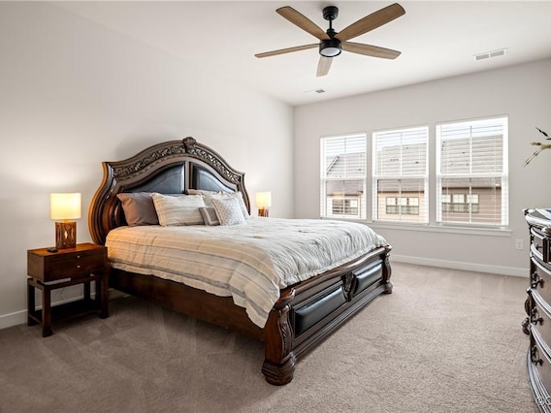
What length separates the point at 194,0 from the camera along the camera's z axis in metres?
2.89

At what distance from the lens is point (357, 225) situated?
345cm

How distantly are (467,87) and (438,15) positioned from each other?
1.94m

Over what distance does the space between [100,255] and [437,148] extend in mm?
4754

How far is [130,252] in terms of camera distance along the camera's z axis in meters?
3.03

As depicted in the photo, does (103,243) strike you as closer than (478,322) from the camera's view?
No

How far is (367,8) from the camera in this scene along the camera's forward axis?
2.95 meters

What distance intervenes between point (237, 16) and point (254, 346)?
3026mm

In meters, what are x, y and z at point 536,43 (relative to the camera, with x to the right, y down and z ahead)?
(3.04, -1.90, 3.58)

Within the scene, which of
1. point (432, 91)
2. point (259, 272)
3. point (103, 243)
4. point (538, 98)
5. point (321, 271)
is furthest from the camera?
point (432, 91)

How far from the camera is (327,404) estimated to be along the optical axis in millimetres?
1729

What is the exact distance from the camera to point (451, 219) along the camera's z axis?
189 inches

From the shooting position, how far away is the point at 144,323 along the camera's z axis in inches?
113

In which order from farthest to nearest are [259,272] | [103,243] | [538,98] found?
[538,98] > [103,243] > [259,272]

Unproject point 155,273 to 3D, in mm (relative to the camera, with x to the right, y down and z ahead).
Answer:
(-1031, 583, 2780)

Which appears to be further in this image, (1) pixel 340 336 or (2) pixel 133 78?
(2) pixel 133 78

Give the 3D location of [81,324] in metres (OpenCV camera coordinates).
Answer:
(-1.70, 1.04, 2.85)

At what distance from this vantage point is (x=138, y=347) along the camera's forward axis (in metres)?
2.41

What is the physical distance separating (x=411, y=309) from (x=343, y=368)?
4.39 ft

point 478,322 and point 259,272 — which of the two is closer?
point 259,272

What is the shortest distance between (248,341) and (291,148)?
15.1ft

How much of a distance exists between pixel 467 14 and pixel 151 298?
401 cm

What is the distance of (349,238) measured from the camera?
301 cm
